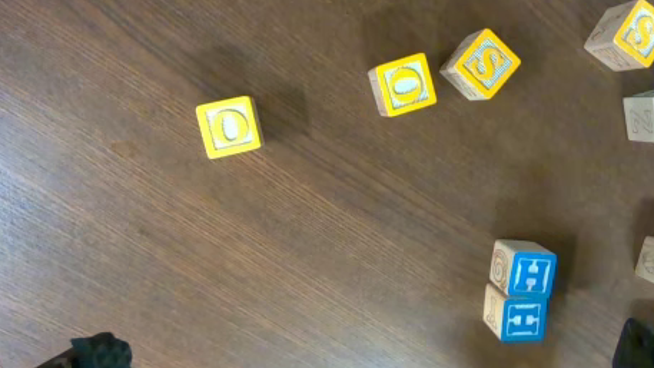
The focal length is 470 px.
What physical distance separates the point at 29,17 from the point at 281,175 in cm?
17.1

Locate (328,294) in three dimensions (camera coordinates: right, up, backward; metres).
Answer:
(0.001, -0.075, -0.316)

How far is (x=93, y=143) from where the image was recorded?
0.294m

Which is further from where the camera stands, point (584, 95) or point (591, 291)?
point (591, 291)

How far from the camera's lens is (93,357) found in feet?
0.273

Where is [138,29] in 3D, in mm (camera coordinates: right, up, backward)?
(-112, 92, -285)

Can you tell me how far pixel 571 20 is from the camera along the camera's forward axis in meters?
0.298

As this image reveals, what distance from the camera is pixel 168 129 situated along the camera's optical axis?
0.295 m

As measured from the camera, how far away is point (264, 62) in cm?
29.2

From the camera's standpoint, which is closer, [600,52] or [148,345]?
[600,52]

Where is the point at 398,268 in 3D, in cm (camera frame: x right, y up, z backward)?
(5.0, -5.8, -31.7)

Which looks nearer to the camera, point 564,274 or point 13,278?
point 13,278

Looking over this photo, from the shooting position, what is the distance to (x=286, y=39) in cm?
29.1

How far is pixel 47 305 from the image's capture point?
307mm

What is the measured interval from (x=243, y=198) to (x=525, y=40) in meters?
0.211

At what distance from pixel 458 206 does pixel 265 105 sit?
145mm

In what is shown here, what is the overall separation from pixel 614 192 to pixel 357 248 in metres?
0.189

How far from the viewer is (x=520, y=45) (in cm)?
29.8

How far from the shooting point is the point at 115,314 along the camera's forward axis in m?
0.310

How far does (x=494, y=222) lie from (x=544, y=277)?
0.048 metres

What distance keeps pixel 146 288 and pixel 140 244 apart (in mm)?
30
